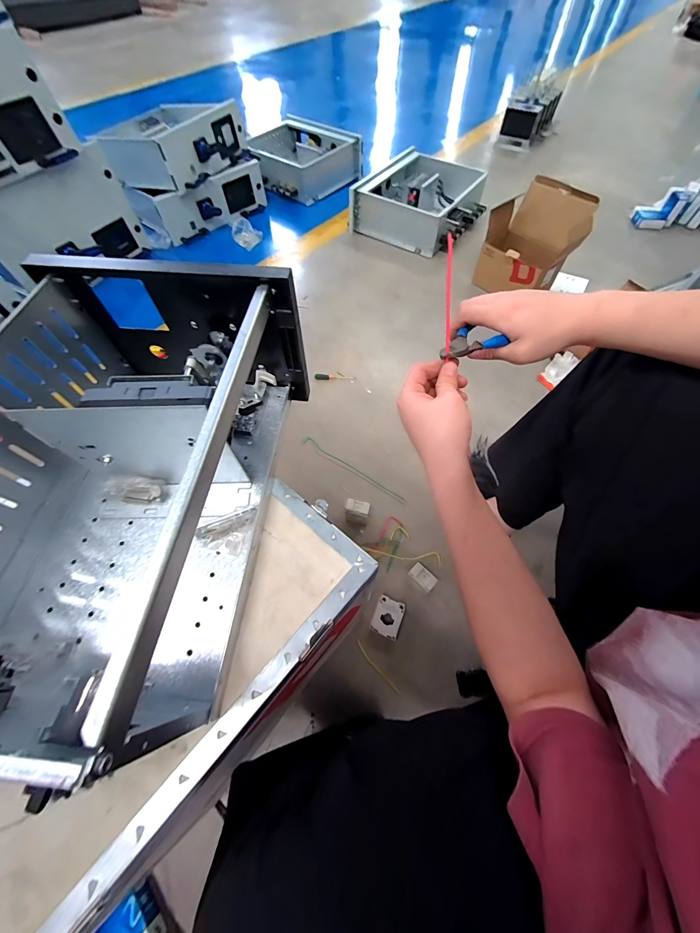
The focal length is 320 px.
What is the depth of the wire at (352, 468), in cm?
97.0
